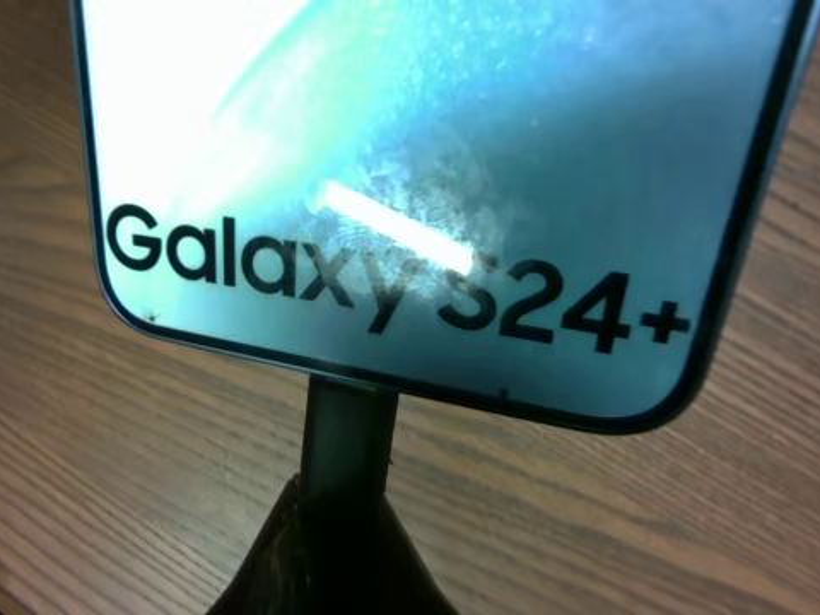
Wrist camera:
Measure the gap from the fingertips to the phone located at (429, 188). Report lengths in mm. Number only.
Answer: 60
